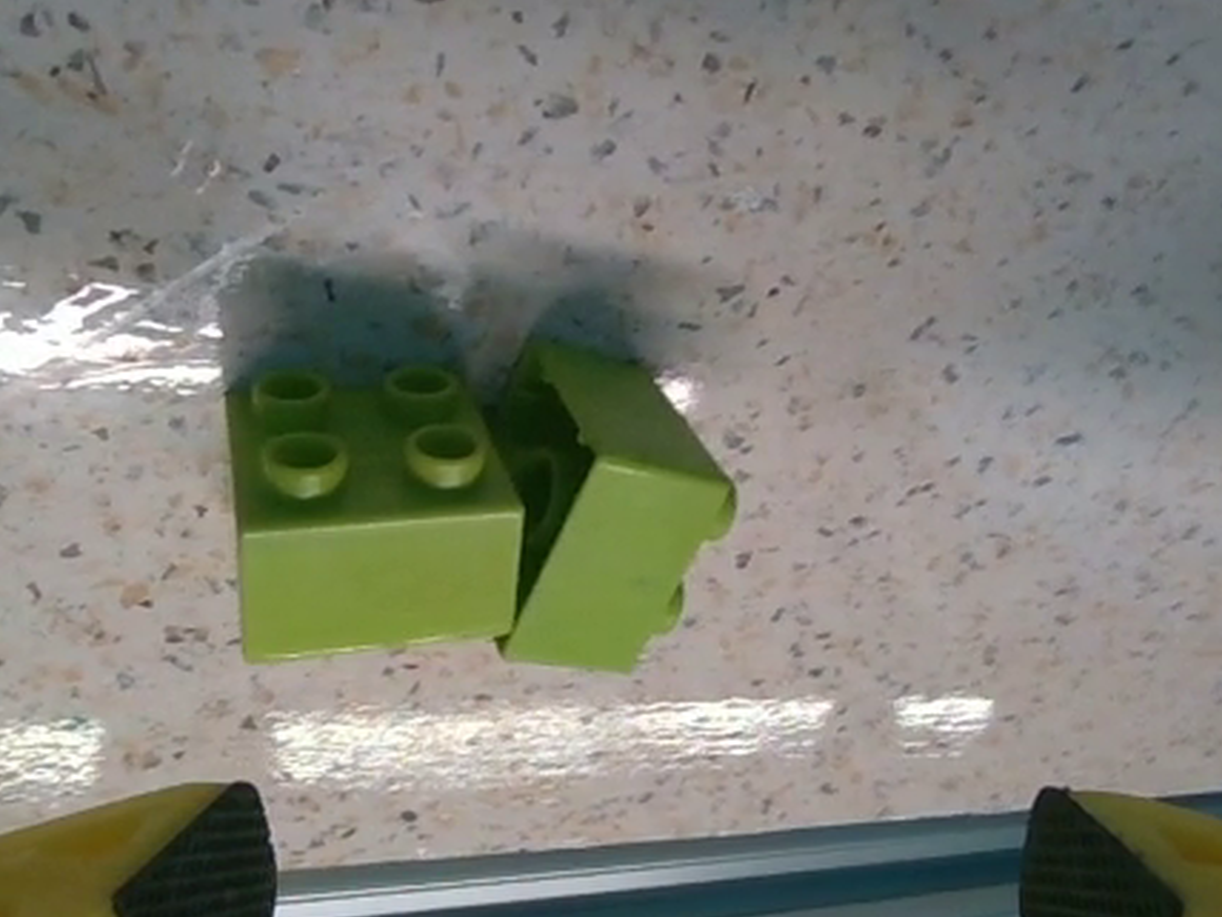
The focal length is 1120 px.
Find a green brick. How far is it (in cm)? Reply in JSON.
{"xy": [381, 509], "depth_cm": 12.3}
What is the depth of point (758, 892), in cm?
26.1
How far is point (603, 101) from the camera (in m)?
0.139
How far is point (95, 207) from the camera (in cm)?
12.6
